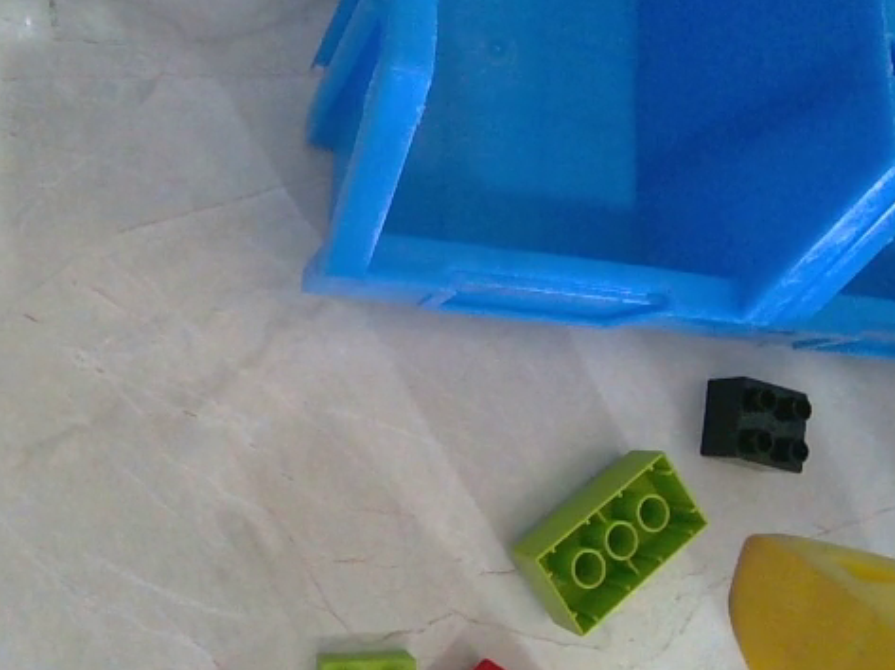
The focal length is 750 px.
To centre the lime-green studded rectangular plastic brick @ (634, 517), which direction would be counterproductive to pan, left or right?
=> Left
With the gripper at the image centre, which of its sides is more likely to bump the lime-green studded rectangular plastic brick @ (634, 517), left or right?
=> Right
